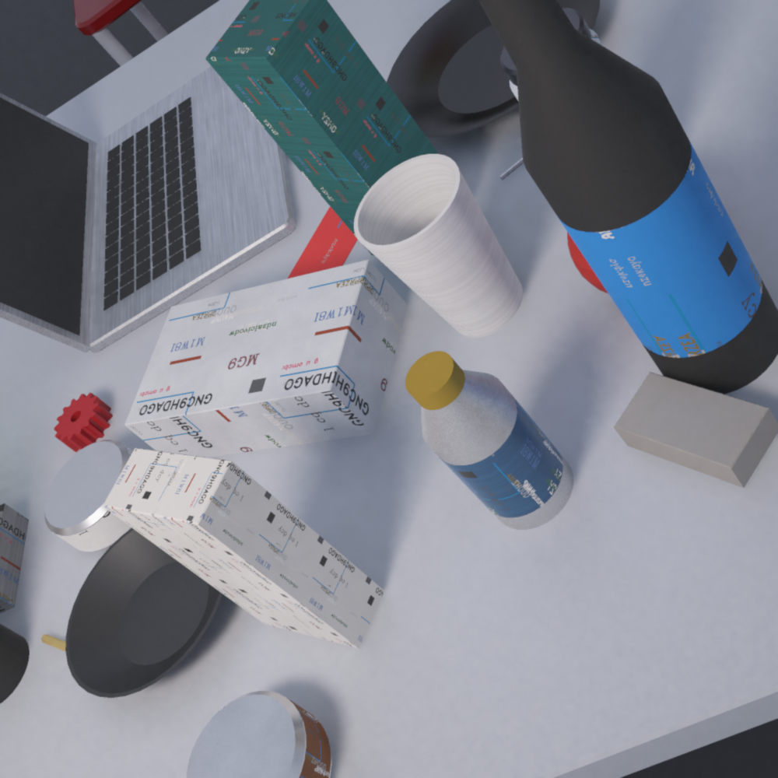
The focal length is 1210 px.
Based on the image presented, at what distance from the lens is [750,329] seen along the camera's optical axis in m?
0.666

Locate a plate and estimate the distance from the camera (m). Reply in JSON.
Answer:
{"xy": [135, 618], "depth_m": 0.851}

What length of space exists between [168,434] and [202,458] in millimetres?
249

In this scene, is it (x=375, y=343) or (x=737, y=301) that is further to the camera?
(x=375, y=343)

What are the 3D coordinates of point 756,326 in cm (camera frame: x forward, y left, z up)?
(66.9, -20.4, 3.5)

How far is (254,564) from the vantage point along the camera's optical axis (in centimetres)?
66.1

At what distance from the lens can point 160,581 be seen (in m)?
0.859

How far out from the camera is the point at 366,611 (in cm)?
73.5

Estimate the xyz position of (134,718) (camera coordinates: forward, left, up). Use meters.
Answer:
(0.801, 0.169, -0.219)

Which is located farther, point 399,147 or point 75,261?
point 75,261

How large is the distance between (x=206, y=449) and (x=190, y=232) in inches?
10.73

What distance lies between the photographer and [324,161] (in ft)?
2.794

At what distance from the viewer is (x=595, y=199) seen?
0.584 meters

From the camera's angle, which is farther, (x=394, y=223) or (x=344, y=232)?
(x=344, y=232)

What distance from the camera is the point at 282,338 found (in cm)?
85.7

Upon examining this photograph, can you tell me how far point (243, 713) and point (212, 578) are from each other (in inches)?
3.23

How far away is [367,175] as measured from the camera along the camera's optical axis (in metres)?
0.844

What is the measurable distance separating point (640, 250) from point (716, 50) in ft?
1.094

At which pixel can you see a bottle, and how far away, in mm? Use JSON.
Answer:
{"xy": [489, 442], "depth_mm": 656}
